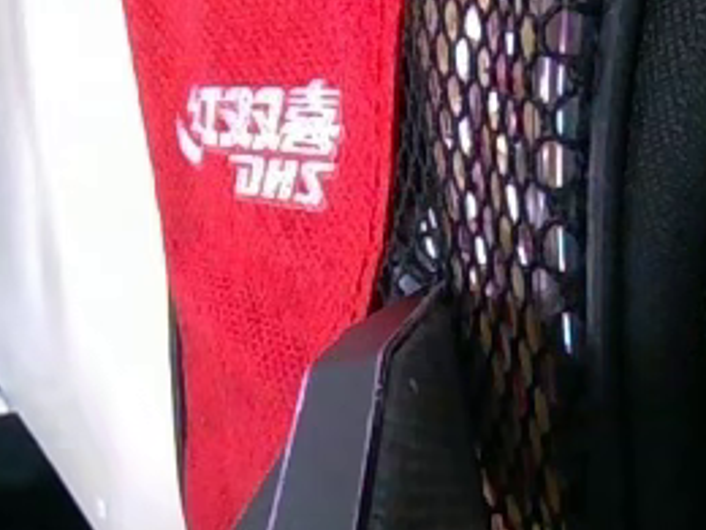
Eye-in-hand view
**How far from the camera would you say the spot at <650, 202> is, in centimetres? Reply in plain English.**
The distance from the camera to the spot at <650, 202> comes out to 7.0cm.

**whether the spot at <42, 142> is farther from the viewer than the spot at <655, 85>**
yep

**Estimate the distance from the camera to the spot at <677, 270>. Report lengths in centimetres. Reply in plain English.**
From the look of it, the spot at <677, 270> is 7.1cm from the camera.

